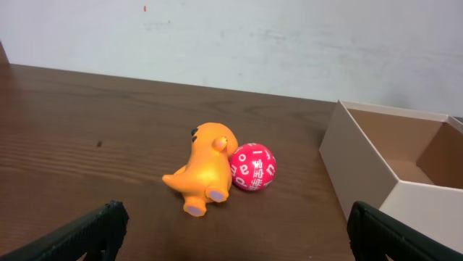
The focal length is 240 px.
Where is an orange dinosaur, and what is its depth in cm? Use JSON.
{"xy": [201, 180], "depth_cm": 25.3}
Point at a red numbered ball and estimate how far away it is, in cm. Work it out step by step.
Position in the image: (253, 162)
Opposite edges: (249, 144), (257, 189)
Apparent size = √((257 - 249)² + (189 - 144)²) = 46 px
Actual size ≈ 5.9 cm
Distance from the camera = focal length × actual size / apparent size = 240 × 5.9 / 46 = 30.8 cm
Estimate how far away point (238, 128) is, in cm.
46.1
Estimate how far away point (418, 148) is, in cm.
41.0
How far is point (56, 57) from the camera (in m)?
0.581
